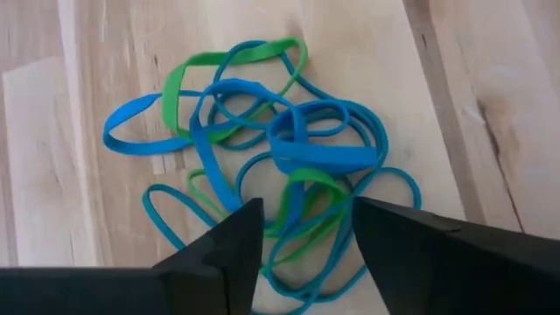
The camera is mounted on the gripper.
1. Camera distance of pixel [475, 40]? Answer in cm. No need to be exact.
12 centimetres from the camera.
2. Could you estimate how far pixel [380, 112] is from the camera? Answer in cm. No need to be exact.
Roughly 12 centimetres.
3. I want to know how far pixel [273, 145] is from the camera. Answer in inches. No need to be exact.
4 inches or so.
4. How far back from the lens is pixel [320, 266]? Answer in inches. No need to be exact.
Estimated at 5 inches.
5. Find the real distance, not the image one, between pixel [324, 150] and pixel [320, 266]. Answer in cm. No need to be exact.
My estimate is 5 centimetres.
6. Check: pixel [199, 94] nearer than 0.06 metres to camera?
No.
